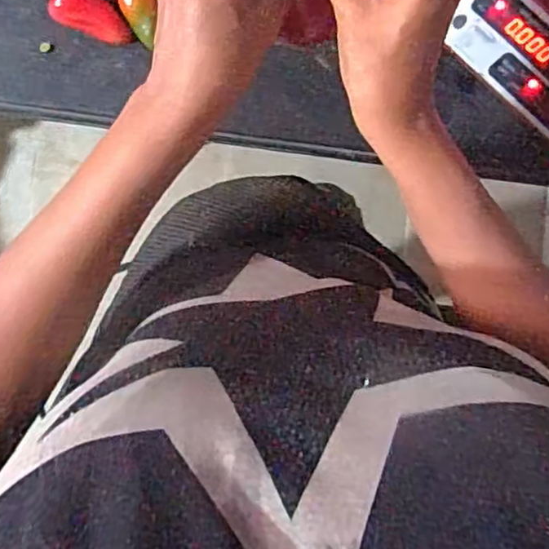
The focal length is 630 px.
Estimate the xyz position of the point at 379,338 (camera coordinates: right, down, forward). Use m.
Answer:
(0.045, 0.025, 0.284)

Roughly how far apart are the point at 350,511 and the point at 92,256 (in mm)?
177

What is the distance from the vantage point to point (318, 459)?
23.9 centimetres

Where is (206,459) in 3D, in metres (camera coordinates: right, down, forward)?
(-0.023, 0.060, 0.238)

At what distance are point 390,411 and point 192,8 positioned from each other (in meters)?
0.20

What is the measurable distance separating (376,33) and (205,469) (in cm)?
21.2

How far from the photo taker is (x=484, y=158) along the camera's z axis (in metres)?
0.66

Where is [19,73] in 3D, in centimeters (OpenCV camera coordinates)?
(-26.1, -20.4, 61.4)

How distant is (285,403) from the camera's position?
254 millimetres

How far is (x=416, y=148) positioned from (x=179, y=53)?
136mm

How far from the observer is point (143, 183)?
1.051 ft

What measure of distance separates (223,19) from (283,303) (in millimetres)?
147

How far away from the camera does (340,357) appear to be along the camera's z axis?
0.27 m

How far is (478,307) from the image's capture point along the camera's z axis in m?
0.35

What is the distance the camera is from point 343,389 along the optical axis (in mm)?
258

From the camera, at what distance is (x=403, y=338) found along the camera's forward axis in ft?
0.92

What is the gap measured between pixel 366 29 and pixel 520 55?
12.27 inches

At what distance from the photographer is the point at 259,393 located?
25.7 centimetres
